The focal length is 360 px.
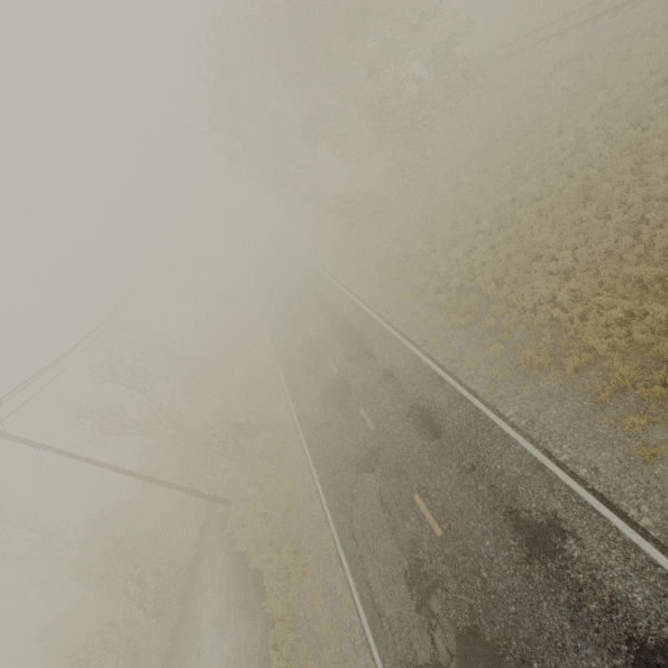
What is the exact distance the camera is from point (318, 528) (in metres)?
14.8

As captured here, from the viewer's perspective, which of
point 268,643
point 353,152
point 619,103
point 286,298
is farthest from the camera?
point 286,298

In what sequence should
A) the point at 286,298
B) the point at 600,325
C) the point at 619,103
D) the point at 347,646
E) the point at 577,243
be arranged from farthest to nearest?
the point at 286,298 > the point at 619,103 > the point at 577,243 > the point at 347,646 > the point at 600,325

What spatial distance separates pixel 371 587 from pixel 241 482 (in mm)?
11172

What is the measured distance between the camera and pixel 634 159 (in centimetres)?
1301

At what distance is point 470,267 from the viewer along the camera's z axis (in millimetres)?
16505

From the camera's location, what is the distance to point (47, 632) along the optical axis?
26.3 metres

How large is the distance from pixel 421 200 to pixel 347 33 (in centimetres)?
976

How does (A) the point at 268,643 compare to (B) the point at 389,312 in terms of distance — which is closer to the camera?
(A) the point at 268,643

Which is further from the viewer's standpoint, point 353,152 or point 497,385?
point 353,152

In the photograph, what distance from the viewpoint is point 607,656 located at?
695cm

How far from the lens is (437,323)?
16084mm

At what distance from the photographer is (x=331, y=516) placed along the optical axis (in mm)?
14334

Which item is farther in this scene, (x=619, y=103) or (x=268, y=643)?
(x=619, y=103)

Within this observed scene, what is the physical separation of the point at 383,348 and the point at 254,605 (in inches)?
493

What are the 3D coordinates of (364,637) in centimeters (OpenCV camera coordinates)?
(92, 912, 1091)

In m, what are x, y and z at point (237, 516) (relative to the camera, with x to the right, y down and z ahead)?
(-5.22, 9.91, 19.64)

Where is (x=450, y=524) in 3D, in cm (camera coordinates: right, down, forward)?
(342, 558, 1053)

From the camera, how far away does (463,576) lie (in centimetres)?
956
